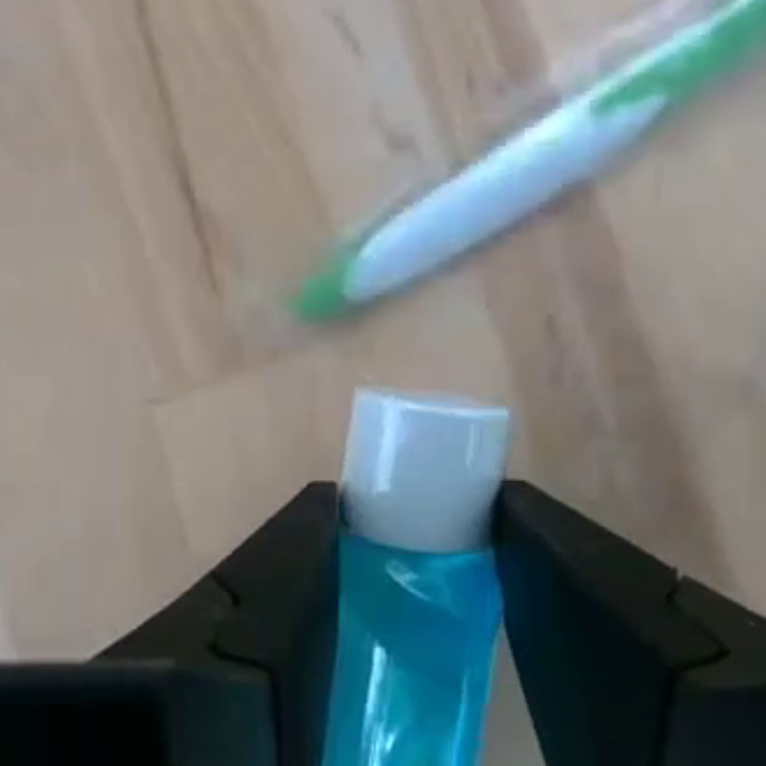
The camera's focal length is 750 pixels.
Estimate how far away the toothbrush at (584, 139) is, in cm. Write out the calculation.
Physical span ≈ 1.3 cm
Opposite edges: (562, 106), (603, 167)
Span in pixels = √((603 − 562)² + (167 − 106)²) = 73 px
Distance = focal length × physical span ÷ span in pixels = 750 × 1.3 ÷ 73 = 13.4 cm
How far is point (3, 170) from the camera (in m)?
0.163
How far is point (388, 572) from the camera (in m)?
0.098
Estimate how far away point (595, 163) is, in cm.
12.8
